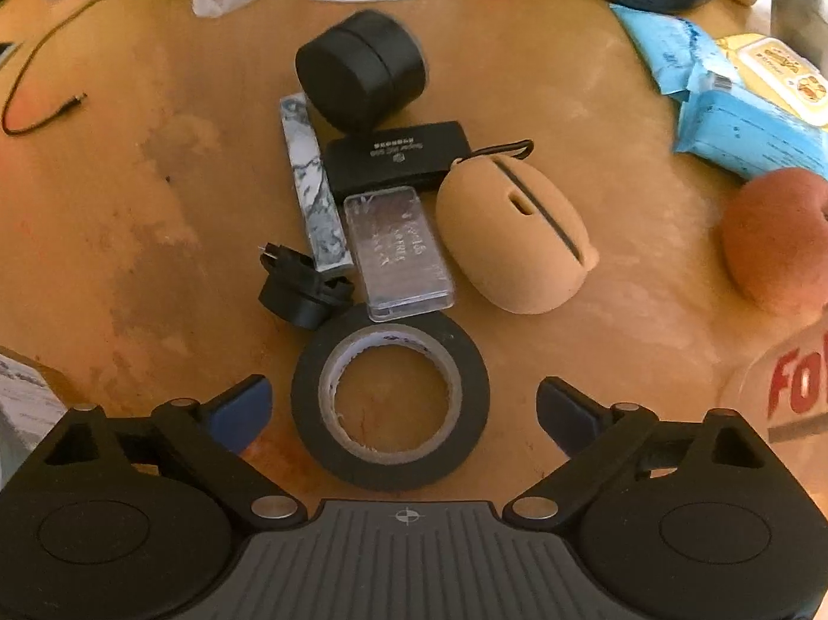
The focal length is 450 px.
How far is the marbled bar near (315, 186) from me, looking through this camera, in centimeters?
The marbled bar near (315, 186) sits about 20.1 cm away.
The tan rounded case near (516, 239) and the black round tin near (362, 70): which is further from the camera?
The black round tin lies farther out.
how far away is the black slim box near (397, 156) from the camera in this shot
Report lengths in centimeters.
Around 20.6 cm.
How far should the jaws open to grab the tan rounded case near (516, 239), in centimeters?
7.2 cm or so.
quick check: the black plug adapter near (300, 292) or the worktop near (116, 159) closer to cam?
The black plug adapter is nearer.
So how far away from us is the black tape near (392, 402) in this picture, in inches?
The black tape near (392, 402) sits about 6.9 in away.
